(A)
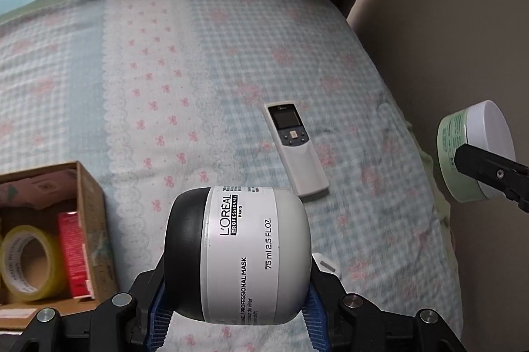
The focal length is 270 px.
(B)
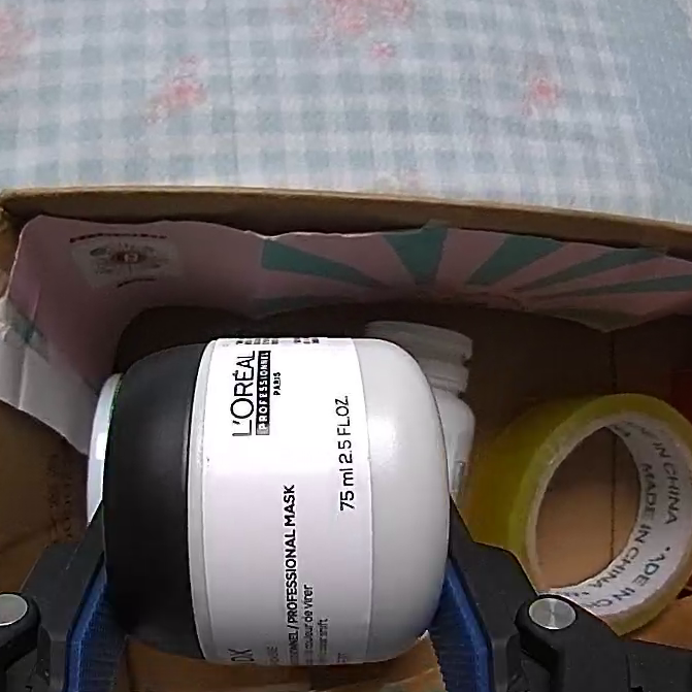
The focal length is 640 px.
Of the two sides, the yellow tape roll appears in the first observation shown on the left.
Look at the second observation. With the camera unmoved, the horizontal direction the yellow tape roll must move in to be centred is left.
